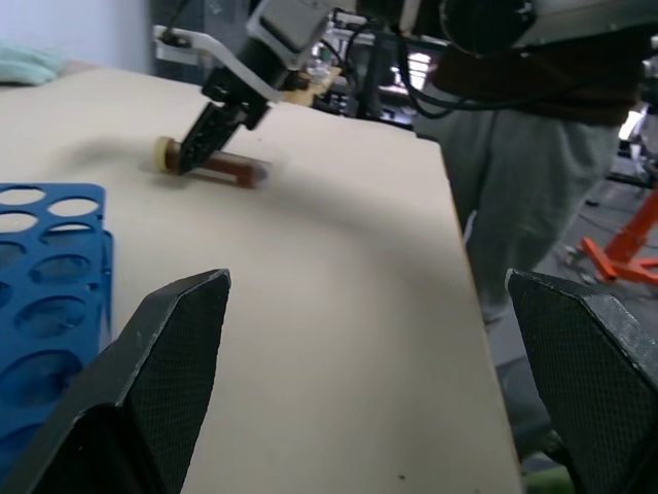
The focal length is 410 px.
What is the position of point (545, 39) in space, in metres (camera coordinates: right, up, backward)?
(0.163, 0.157, -0.302)

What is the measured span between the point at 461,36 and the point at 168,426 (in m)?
0.324

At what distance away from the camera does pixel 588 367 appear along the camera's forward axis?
70mm

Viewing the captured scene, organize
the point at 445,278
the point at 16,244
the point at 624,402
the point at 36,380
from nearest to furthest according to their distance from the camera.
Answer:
1. the point at 624,402
2. the point at 36,380
3. the point at 16,244
4. the point at 445,278

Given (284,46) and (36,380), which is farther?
(284,46)

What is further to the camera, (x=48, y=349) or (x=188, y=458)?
(x=48, y=349)

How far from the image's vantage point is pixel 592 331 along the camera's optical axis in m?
0.070

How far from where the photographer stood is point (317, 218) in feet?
1.284

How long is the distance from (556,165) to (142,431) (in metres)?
0.902

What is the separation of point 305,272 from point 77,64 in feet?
2.217

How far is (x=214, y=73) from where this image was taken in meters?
0.369

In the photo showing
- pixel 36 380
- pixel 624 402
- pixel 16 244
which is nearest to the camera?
pixel 624 402

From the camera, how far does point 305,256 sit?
1.093ft

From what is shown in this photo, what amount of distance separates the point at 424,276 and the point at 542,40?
0.662 feet

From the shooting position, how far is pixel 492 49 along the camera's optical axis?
0.302 m

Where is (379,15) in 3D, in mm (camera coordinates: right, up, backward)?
(41, 185, -322)

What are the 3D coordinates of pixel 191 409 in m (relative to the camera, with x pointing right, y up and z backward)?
(-0.026, -0.031, -0.077)

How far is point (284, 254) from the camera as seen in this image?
1.084ft

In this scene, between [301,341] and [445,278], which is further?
[445,278]

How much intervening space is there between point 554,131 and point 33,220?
83.8 cm

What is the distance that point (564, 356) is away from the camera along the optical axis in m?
0.077

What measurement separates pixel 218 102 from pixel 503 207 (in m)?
0.672

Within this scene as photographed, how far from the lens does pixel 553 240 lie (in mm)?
856
